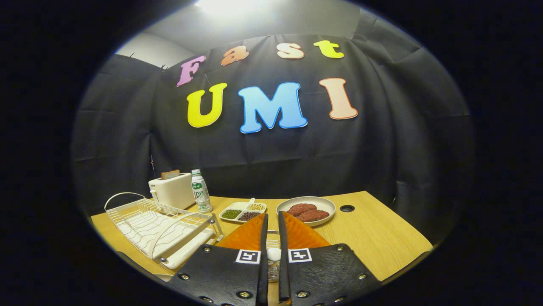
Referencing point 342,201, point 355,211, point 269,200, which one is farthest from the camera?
point 269,200

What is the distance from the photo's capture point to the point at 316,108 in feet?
2.169

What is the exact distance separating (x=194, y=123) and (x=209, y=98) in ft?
0.667

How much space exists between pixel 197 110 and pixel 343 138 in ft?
2.905

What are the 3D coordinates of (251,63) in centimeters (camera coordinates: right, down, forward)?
(-15.8, -71.2, 68.9)

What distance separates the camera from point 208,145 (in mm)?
734

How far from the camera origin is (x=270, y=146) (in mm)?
696

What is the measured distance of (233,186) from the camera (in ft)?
2.378

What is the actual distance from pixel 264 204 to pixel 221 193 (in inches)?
13.71

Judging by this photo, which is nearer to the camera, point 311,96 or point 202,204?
point 202,204

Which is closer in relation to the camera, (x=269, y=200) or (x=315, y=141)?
(x=269, y=200)

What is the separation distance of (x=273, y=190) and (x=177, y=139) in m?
0.734

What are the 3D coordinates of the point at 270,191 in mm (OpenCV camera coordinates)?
(-25, 193, 704)

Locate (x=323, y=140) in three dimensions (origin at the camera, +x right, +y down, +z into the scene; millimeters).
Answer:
(237, -101, 663)

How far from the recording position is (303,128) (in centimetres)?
67.4

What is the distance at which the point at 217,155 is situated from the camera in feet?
2.392

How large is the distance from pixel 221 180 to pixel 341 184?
652 millimetres

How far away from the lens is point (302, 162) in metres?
0.681

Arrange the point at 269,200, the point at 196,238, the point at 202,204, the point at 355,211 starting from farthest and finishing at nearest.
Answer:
the point at 269,200
the point at 202,204
the point at 355,211
the point at 196,238

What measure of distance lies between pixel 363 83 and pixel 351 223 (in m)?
0.850

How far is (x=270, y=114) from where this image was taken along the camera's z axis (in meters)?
0.689

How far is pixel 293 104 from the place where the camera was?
0.674m

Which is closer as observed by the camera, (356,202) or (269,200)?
(356,202)
